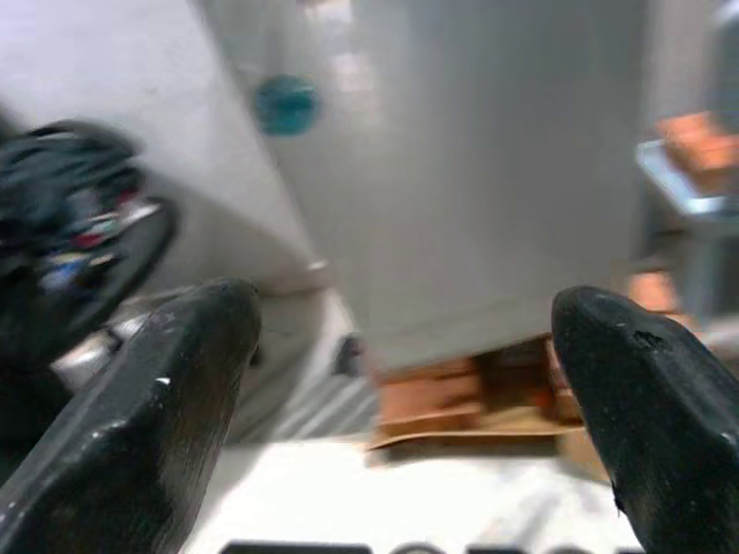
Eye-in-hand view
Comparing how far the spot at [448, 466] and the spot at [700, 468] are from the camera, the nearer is the spot at [700, 468].
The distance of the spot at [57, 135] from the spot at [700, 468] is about 122.5 cm.
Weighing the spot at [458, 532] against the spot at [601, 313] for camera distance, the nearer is the spot at [601, 313].
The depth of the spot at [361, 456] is 94.4 cm.
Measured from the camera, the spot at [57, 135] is 100.2 cm away.
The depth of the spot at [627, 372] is 7.3 cm.
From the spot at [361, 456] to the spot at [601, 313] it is 93.3 cm.
